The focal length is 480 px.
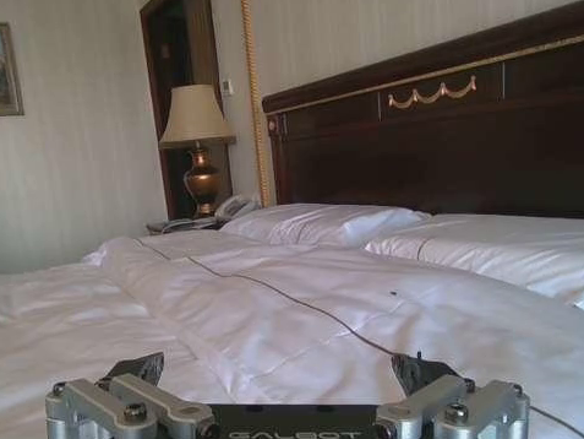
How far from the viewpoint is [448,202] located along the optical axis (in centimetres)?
165.1

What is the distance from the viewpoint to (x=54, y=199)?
11.498 feet

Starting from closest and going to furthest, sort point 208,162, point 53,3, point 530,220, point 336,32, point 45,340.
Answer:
point 45,340, point 530,220, point 336,32, point 208,162, point 53,3

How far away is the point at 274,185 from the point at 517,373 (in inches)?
78.82

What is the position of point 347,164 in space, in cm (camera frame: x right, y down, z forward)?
(22.4, -22.2, 202.4)

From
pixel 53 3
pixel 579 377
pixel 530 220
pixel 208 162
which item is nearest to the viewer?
pixel 579 377

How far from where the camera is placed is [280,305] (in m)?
0.803

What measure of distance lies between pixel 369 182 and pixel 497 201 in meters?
0.547

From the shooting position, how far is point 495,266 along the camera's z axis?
1025 millimetres

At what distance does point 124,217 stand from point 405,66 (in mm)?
2792

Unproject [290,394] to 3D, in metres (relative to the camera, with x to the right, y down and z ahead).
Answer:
(-0.002, 0.214, 0.575)

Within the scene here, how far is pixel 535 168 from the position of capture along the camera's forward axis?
1.395m

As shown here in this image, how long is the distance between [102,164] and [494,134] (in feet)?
10.009

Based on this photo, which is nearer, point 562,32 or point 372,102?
point 562,32

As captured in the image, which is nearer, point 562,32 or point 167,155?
point 562,32

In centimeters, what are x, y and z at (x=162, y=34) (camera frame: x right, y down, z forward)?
(-101.6, -143.7, 376.6)

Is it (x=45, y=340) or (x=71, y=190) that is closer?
(x=45, y=340)

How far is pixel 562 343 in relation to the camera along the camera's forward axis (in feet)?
1.907

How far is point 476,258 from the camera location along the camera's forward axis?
1070 millimetres

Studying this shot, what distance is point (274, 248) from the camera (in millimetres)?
1229

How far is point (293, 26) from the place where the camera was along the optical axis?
225.5cm

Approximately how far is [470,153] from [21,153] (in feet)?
10.201

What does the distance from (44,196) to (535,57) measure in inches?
129.11
